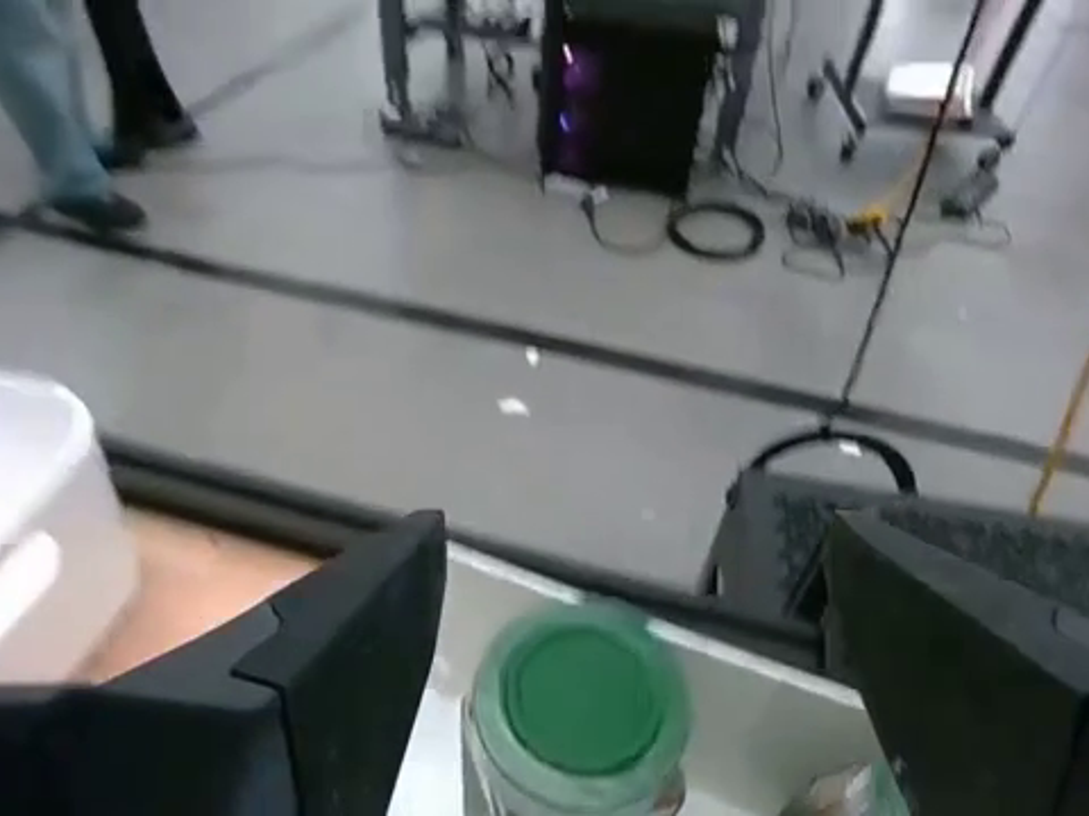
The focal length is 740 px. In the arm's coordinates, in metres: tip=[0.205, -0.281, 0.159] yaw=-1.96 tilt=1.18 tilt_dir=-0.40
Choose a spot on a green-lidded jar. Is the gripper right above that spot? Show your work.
Green-lidded jar: pixel (579, 694)
Spot straight below the gripper: (614, 705)
Gap right in the image ~ -0.007 m
Gap up in the image ~ 0.001 m
Image right, in the arm's axes = (cos(yaw), sin(yaw)) = (cos(-1.96), sin(-1.96)) = (-0.379, -0.925)
Image up, in the arm's axes = (-sin(yaw), cos(yaw)) = (0.925, -0.379)
Move = gap right * image right + gap up * image up = -0.007 * (-0.379, -0.925) + 0.001 * (0.925, -0.379) = (0.004, 0.006) m
Goal = tip + move = (0.205, -0.281) + (0.004, 0.006) = (0.209, -0.275) m
Length of the move = sqrt(0.004**2 + 0.006**2) = 0.007 m
Lined up (within 0.02 m)? 0.007 < 0.02, so yes
